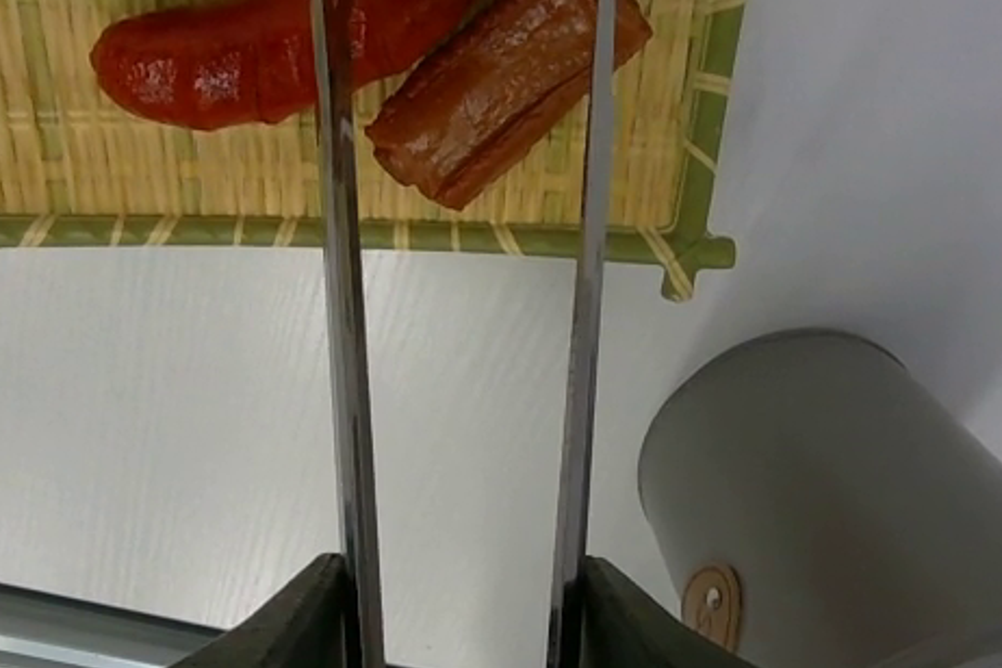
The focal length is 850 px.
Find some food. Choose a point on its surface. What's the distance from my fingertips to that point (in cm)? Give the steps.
Where the fingertips would meet: pixel (460, 571), depth ≈ 14.9 cm
Food: pixel (493, 92), depth ≈ 21.4 cm
Ahead = object depth - fingertip depth = 21.4 - 14.9 = 6.5 cm
Right of the fingertips ≈ 0.8 cm
Down from the fingertips ≈ -11.3 cm
Straight-line distance = √(ahead² + right² + down²) = √(6.5² + 0.8² + (-11.3)²) = 13.1 cm
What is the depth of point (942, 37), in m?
0.234
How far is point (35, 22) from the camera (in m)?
0.212
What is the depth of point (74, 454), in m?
0.292
